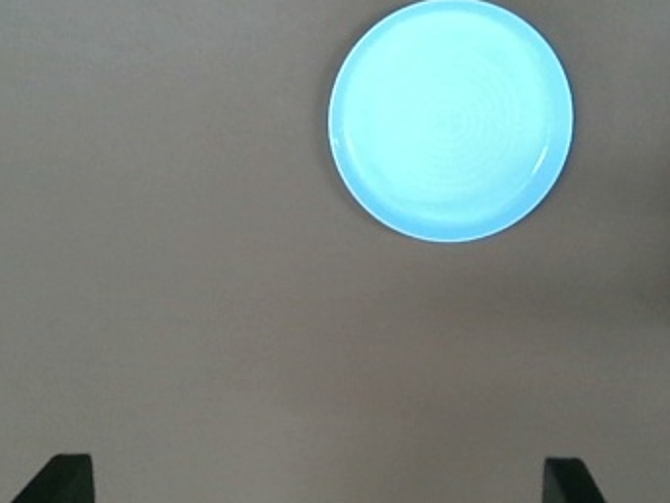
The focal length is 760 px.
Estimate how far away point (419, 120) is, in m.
0.59
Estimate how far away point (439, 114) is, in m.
0.59
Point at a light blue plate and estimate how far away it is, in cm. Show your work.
Location: (452, 101)
Opposite edges: (329, 119), (572, 119)
Size in pixels = 572 - 329 = 243 px
True size ≈ 18.6 cm
Distance = focal length · true size / size in pixels = 760 · 18.6 / 243 = 58.2 cm
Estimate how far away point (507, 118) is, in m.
0.59
